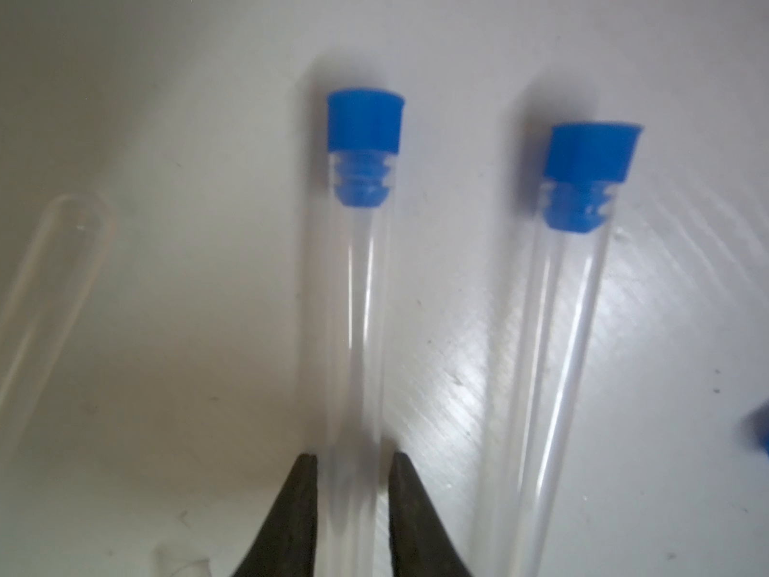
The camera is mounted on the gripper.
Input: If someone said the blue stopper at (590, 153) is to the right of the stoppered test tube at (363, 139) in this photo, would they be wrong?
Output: no
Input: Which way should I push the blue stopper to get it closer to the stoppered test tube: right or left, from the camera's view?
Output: left
